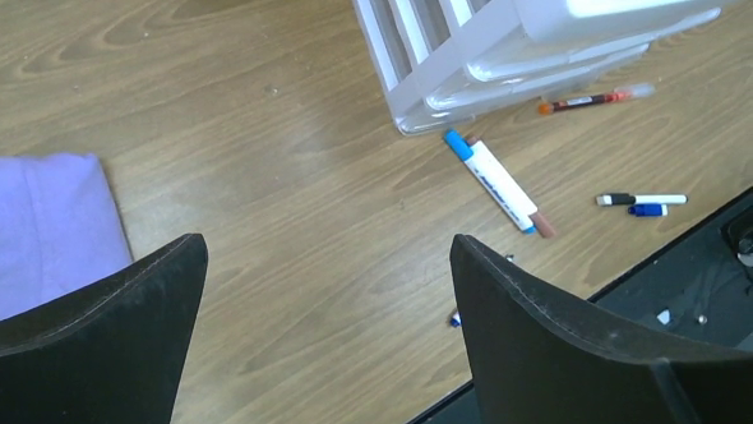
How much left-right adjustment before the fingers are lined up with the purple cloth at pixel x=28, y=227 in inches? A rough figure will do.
8 left
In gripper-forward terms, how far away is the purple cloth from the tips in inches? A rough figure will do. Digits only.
4
